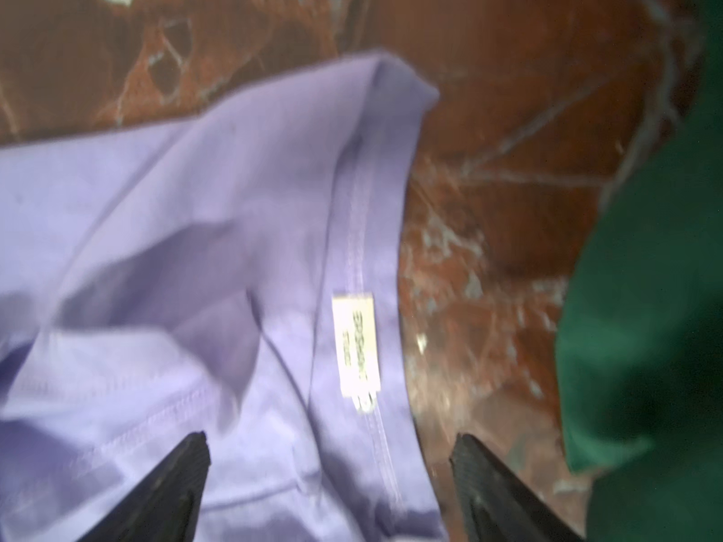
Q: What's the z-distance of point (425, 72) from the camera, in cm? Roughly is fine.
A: 10 cm
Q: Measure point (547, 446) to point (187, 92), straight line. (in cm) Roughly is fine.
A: 20 cm
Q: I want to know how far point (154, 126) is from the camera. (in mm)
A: 102 mm
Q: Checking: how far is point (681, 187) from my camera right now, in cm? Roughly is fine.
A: 10 cm
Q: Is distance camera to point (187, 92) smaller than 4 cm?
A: no
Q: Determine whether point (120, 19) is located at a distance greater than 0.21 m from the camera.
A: no
